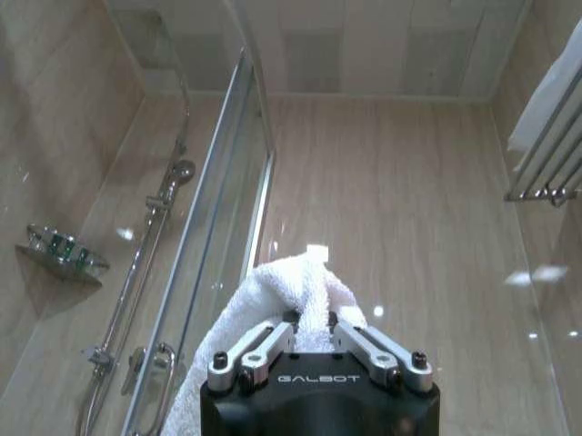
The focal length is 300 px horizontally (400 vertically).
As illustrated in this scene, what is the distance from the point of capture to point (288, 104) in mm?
1637

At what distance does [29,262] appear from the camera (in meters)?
1.16

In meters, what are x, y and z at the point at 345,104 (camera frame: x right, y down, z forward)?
(0.274, -0.476, 1.594)

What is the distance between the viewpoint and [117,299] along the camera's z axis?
1.24 meters

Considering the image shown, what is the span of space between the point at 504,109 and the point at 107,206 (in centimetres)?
191.8

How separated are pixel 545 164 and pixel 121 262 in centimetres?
158.6

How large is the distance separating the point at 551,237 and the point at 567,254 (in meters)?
0.09

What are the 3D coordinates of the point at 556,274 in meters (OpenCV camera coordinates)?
(0.889, 0.132, 0.998)

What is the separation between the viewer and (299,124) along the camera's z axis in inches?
61.54

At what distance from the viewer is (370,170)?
4.614 ft

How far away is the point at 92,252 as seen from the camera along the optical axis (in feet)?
4.18

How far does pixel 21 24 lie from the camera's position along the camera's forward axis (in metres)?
1.09

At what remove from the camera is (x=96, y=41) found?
1.42m

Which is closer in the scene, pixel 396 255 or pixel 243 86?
pixel 243 86

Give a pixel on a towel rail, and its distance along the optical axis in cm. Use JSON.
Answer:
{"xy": [546, 158], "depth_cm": 84.7}

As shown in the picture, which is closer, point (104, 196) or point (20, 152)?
point (20, 152)

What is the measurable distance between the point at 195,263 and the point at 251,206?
18.90 inches

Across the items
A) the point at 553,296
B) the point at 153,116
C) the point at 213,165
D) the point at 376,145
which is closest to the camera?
the point at 213,165
